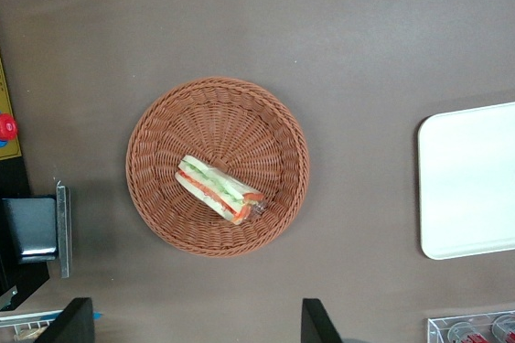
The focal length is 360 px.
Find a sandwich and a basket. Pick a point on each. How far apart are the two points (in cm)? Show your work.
Sandwich: at (216, 190), depth ≈ 53.5 cm
Basket: at (159, 116), depth ≈ 56.6 cm
Offset across the image ≈ 14.9 cm
Depth offset = 56.6 - 53.5 = 3.1 cm
Distance = √(offset across the image² + depth offset²) = √(14.9² + 3.1²) = 15.2 cm
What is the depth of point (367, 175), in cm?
61.9
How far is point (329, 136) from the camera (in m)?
0.604
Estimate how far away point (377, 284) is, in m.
0.670
